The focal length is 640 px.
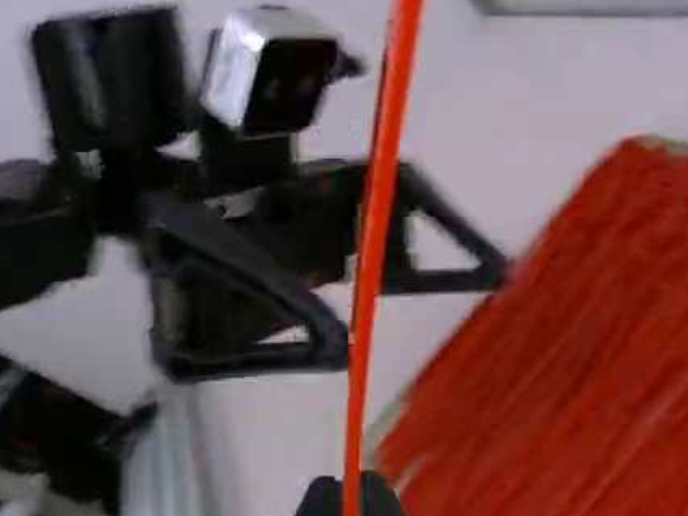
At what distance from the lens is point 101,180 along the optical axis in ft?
1.031

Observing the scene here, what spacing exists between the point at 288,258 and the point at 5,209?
0.128 meters

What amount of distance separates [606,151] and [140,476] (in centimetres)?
64.0

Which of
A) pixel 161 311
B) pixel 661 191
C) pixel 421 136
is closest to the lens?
pixel 161 311

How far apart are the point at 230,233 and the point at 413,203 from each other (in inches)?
4.04

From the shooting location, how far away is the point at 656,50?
0.576m

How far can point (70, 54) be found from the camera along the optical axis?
279 mm

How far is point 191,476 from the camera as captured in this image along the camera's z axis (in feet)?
2.236

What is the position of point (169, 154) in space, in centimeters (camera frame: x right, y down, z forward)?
(-8.4, -5.0, 30.8)

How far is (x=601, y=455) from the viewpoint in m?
0.377

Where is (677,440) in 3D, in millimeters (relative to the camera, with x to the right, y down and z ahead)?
(187, 102, 348)

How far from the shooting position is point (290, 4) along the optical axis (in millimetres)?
807

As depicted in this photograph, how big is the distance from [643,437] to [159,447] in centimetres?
59.3

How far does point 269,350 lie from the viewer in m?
0.217

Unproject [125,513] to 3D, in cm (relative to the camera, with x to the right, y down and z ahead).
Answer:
(-25.9, 30.4, 74.4)

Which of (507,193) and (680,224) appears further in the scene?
(507,193)

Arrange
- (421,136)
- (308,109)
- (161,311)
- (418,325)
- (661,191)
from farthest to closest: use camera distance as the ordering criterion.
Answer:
(421,136) → (418,325) → (661,191) → (308,109) → (161,311)

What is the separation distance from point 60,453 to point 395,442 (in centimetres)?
154.8

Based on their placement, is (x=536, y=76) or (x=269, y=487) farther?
(x=536, y=76)

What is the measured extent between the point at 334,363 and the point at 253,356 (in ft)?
0.117

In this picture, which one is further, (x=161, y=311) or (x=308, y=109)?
(x=308, y=109)

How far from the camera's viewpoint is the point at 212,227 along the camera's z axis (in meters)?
0.216

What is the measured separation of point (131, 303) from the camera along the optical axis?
87.2cm
